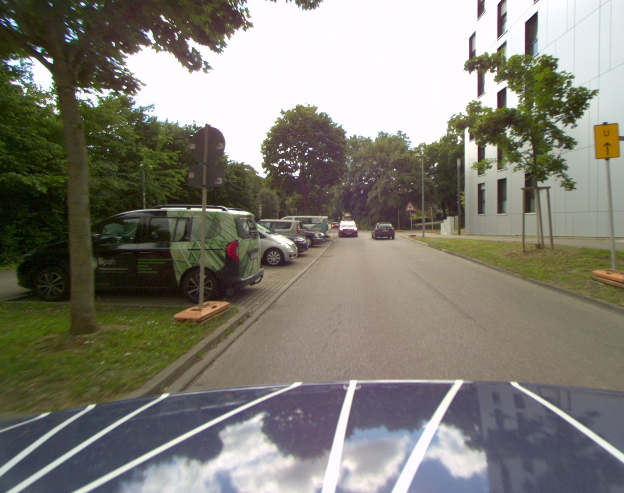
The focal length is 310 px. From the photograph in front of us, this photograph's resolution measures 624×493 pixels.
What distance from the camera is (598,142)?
4.61m

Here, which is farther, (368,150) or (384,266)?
(368,150)

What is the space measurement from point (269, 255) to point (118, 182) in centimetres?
898

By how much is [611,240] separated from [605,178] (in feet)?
10.2

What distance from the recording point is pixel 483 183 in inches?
812

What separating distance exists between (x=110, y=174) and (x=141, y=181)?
1.33m

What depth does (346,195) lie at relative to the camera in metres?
60.9

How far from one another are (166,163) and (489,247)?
1611cm

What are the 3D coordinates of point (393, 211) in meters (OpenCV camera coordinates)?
(14.39, -6.06, 52.73)

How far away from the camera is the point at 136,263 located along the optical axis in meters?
6.01

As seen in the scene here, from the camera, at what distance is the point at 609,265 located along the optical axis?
6161 mm

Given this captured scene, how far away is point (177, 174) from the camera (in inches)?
646

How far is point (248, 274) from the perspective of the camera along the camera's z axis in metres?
6.60

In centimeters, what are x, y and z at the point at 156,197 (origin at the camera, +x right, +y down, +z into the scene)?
(-720, -237, 1586)

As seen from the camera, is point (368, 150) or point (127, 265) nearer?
point (127, 265)

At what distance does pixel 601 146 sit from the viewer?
486cm

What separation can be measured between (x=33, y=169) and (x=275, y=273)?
8972 mm

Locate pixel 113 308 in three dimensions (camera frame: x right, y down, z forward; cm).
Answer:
(-363, 113, 652)

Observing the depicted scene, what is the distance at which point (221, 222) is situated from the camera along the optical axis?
619 cm

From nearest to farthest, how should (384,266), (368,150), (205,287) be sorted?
1. (205,287)
2. (384,266)
3. (368,150)

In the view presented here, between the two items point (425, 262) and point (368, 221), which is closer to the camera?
point (425, 262)

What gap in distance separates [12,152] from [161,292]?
9537 millimetres

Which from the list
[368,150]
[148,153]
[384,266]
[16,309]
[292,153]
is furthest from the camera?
[368,150]
